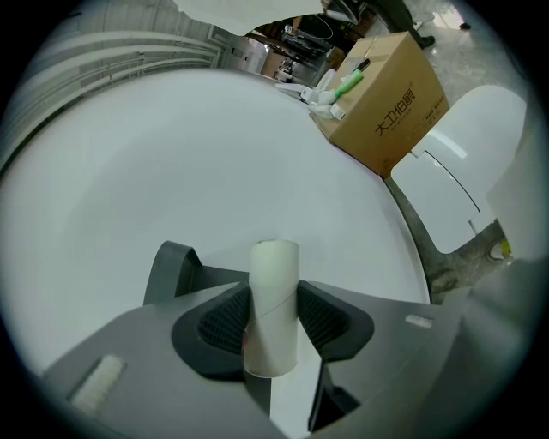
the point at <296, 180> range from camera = 314 mm
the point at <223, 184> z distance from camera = 221 mm
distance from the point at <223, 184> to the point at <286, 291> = 201 mm
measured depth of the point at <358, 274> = 236 mm
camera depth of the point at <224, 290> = 77 mm
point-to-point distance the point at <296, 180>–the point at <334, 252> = 191 mm
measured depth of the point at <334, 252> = 243 mm
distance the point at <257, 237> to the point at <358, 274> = 228 mm
